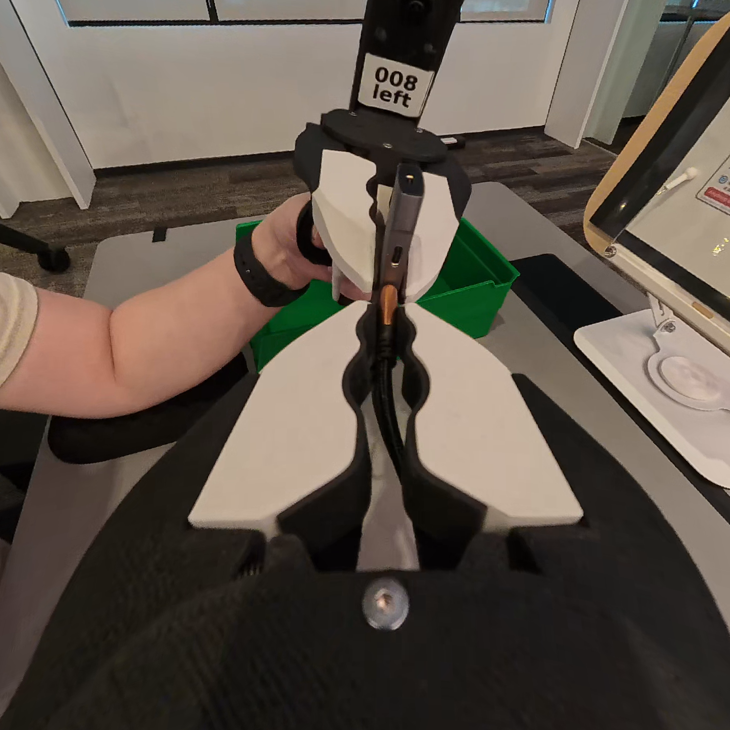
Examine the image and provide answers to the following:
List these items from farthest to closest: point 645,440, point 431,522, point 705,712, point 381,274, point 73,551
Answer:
point 645,440
point 73,551
point 381,274
point 431,522
point 705,712

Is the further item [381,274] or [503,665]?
[381,274]

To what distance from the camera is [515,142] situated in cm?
293.0

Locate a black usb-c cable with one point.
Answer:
(388,393)

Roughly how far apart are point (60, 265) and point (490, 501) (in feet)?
7.49

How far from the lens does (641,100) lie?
3092mm

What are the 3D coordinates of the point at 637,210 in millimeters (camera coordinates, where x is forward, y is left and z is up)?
(359, -273, 155)

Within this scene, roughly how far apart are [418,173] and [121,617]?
12.6 cm

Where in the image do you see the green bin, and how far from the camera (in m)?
(482,291), 0.410 m

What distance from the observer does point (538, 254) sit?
61.3 cm

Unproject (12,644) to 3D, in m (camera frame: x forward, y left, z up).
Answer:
(0.314, 0.242, -0.190)

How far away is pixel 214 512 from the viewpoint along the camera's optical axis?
70 mm

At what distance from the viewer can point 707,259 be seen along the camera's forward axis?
0.31 meters

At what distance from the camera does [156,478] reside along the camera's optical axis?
7.6 cm

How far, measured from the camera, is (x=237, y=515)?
6.9 cm

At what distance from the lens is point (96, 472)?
1.296 feet

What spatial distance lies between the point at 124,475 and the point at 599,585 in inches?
16.66

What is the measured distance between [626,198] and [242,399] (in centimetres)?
44.4
